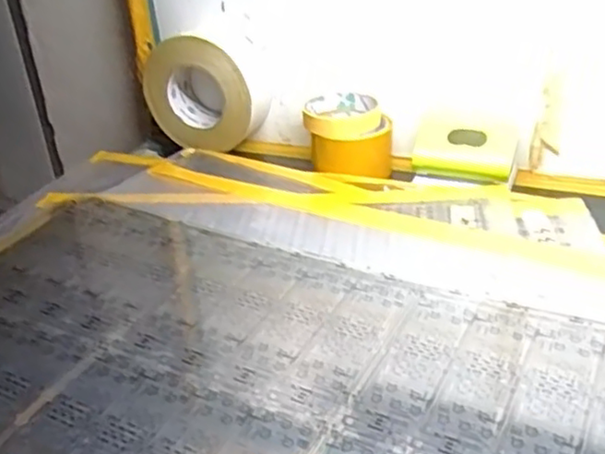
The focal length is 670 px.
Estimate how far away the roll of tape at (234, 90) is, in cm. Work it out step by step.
Edge pixels: (143, 92), (271, 92)
Real size ≈ 15.3 cm
Size in pixels = 271 - 143 = 128 px
Depth = focal length * real size / size in pixels = 670 * 15.3 / 128 = 80.1 cm
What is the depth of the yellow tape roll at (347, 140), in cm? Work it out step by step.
Edge pixels: (302, 124), (392, 124)
Real size ≈ 10.0 cm
Size in pixels = 392 - 302 = 90 px
Depth = focal length * real size / size in pixels = 670 * 10.0 / 90 = 74.4 cm
